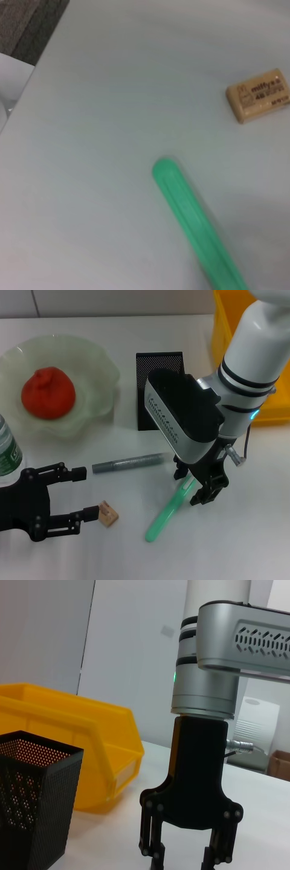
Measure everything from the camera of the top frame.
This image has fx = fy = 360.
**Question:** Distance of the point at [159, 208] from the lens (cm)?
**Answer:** 20.7 centimeters from the camera.

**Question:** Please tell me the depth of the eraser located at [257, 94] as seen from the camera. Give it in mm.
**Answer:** The camera is 208 millimeters from the eraser located at [257, 94].

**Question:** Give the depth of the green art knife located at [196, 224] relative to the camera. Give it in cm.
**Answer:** Looks like 19.8 centimeters.

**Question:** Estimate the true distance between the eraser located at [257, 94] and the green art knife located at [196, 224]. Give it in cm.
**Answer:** It's about 8.1 centimeters.

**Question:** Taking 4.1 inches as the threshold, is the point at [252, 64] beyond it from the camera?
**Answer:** yes

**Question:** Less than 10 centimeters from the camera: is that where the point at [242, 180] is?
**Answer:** no

